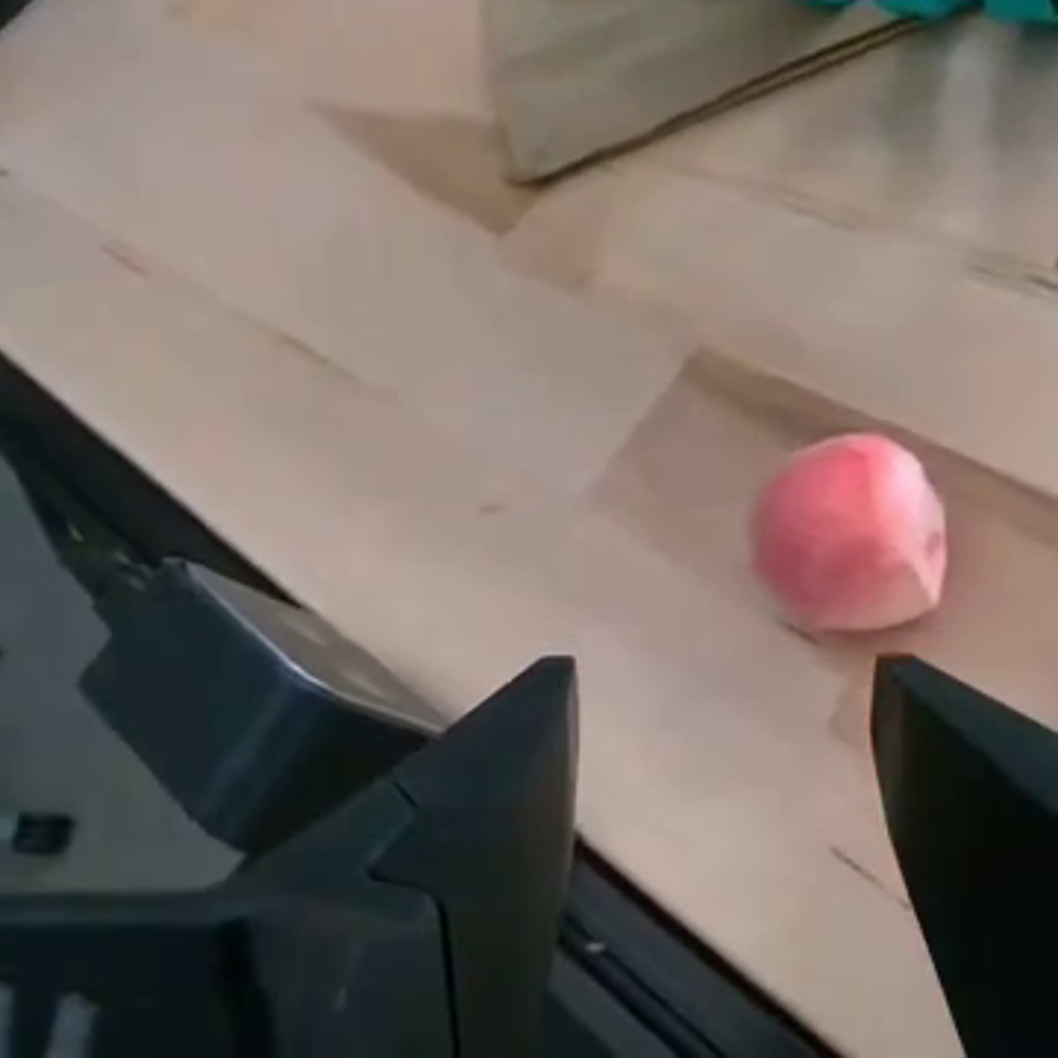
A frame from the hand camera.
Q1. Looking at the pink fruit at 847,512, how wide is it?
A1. 3.0 cm

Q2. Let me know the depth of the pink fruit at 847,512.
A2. 14.7 cm

